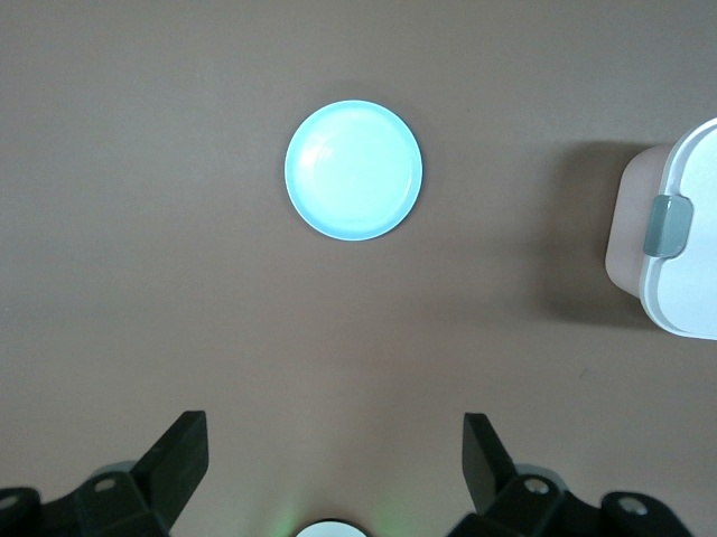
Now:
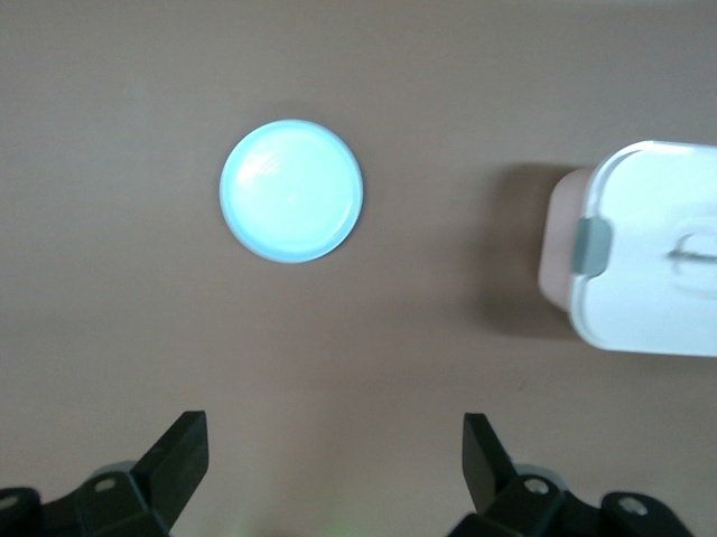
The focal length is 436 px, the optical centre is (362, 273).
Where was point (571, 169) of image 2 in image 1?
[647, 146]
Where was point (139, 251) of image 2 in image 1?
[208, 228]
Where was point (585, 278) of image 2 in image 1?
[659, 260]
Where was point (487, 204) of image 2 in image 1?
[553, 184]
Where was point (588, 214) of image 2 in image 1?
[665, 192]
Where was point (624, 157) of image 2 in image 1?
[708, 131]
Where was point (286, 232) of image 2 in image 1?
[346, 211]
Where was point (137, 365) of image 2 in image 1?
[204, 336]
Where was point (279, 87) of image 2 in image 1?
[342, 67]
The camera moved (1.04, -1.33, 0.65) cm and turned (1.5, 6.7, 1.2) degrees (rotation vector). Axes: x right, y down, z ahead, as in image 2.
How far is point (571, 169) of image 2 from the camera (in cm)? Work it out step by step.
In image 1: (647, 146)
Lens distortion: small
Without the rotation = (647, 146) rotated by (-1.5, -6.7, -1.2) degrees = (575, 161)
Disparity in y = 161 - 169 = -8 px, too small to triangulate
Estimated depth ≈ 61.9 cm
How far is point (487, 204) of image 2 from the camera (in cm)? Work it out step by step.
In image 1: (553, 184)
Lens distortion: small
Without the rotation = (553, 184) rotated by (-1.5, -6.7, -1.2) degrees = (493, 196)
Disparity in y = 196 - 204 = -8 px, too small to triangulate
Estimated depth ≈ 61.8 cm
